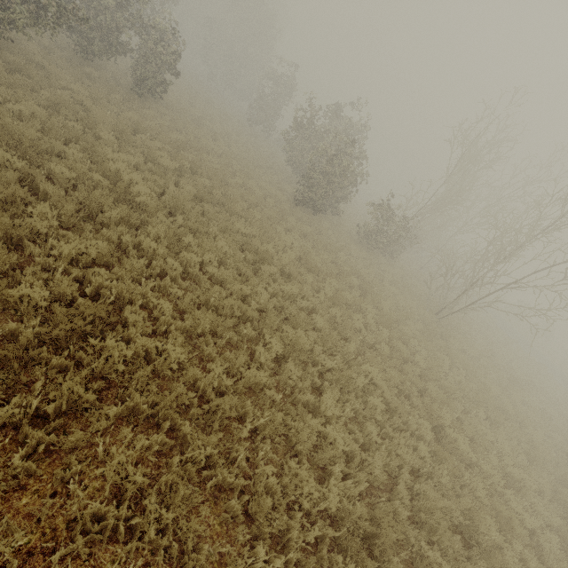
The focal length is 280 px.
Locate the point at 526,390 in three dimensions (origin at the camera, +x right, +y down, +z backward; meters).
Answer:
(13.78, 6.02, -16.12)

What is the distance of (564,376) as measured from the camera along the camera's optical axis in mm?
26562

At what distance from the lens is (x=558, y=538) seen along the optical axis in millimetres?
7621

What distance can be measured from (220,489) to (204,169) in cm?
1235

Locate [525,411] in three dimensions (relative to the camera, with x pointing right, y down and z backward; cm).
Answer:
(1200, 632, -1409)

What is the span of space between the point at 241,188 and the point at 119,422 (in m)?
12.5

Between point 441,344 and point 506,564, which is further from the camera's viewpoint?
point 441,344

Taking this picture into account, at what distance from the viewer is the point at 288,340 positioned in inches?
284

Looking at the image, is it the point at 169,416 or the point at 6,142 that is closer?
the point at 169,416

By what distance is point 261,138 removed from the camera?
104 ft

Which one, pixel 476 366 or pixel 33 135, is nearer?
pixel 33 135

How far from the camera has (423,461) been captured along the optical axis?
7070mm

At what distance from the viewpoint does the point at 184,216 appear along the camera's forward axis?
9.17 m

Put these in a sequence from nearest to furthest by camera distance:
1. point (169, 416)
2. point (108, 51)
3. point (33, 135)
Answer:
1. point (169, 416)
2. point (33, 135)
3. point (108, 51)

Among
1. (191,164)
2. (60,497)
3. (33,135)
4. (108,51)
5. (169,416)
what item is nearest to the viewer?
(60,497)

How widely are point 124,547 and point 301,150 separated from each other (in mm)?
22665

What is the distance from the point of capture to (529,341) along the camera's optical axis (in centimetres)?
3198

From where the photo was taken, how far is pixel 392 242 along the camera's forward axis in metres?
21.1

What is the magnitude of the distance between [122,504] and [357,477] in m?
4.02

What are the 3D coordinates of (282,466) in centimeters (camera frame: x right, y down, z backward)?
(-2, 322, -501)

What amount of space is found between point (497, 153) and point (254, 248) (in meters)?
20.8

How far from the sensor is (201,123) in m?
19.5
